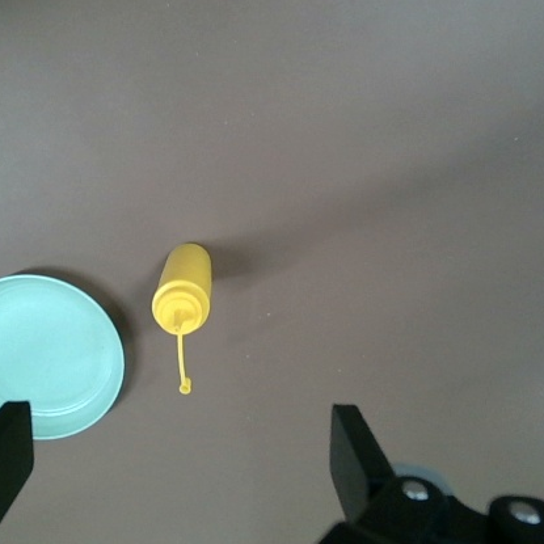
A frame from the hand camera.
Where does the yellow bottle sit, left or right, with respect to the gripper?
left
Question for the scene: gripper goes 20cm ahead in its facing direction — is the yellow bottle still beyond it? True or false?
true
